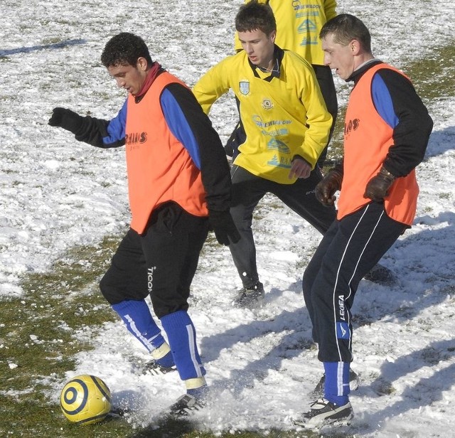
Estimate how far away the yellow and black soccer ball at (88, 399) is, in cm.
834.4
